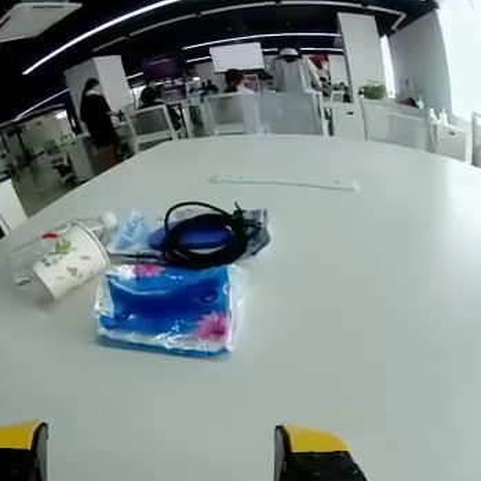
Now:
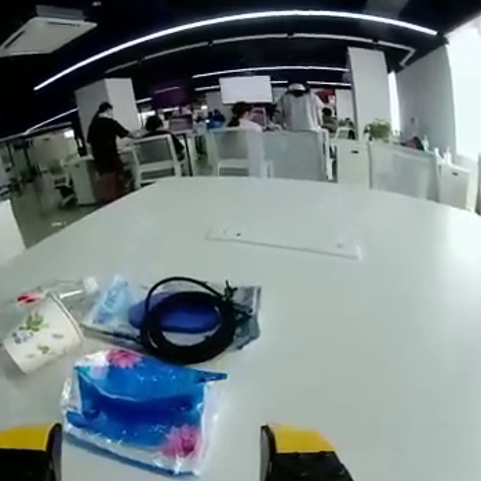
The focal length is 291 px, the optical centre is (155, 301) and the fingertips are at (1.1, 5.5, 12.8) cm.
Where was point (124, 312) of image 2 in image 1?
[144, 239]
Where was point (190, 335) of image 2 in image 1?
[207, 248]
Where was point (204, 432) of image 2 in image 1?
[232, 314]
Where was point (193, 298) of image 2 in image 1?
[206, 220]
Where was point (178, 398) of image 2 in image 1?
[205, 284]
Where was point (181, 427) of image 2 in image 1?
[209, 314]
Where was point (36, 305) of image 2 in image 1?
[62, 235]
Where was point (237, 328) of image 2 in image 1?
[249, 240]
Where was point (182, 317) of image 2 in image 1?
[198, 236]
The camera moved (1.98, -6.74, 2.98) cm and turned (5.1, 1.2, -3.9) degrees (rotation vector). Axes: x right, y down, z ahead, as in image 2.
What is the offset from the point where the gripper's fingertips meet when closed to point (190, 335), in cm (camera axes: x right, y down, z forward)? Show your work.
In image 1: (207, 248)
Lens distortion: small
Corrected for the turn = (207, 248) rotated by (-5.1, -1.2, 3.9) degrees = (203, 278)
Shift in y = 278 - 335 = -57 px
Pixels from centre = 278 - 301 = -23 px
Depth = (focal length · move down - pixels from centre · move ahead) / shift = (291 · (-6.74) - (-23) · 2.98) / (-57) = (-1961.34 - (-68.54)) / (-57) = -1892.8 / (-57) = 33.2 cm
Right of the camera = (x - centre x) · depth / focal length = (190 - 155) · 33.2 / 291 = 4.0 cm
Down from the camera = (y - centre y) · depth / focal length = (335 - 301) · 33.2 / 291 = 3.9 cm
From the fingertips = (right, down, depth) - fingertips = (4.0, 3.9, 33.2) - (1.1, 5.5, 12.8) = (2.9, -1.6, 20.4) cm
If I closed now, would that point be between the fingertips? no
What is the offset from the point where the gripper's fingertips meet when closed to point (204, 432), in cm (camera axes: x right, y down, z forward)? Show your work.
In image 1: (232, 314)
Lens distortion: too large to triangulate
Depth by eye ≈ 21.8 cm
Right of the camera ≈ 4.0 cm
Down from the camera ≈ 10.6 cm
From the fingertips = (right, down, depth) - fingertips = (4.0, 10.6, 21.8) - (1.1, 5.5, 12.8) = (2.9, 5.1, 9.0) cm
If I closed now, would that point be between the fingertips? no
